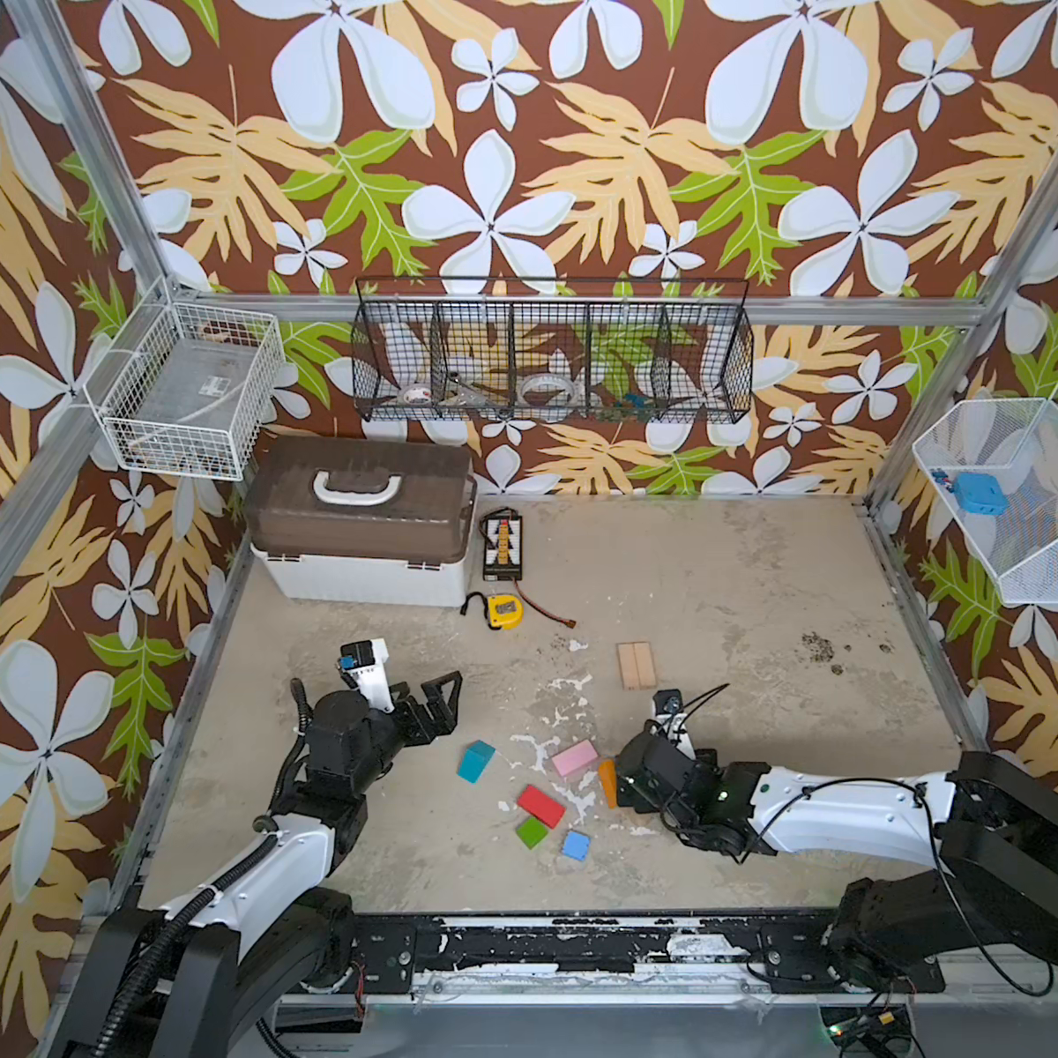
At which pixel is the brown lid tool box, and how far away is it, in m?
(330, 518), 0.916 m
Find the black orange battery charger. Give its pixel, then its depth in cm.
(502, 535), 115.1 cm
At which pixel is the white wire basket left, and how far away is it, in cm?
(187, 390), 86.9 cm
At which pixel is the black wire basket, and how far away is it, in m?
(514, 349), 0.986 m
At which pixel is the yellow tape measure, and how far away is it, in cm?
(505, 612), 104.4 cm
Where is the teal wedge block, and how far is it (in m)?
(473, 760), 0.889 m
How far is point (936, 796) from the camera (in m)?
0.483
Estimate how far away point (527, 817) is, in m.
0.861
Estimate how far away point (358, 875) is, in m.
0.817
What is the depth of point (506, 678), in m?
0.993
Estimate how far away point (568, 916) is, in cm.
79.5
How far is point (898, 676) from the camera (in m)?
0.993
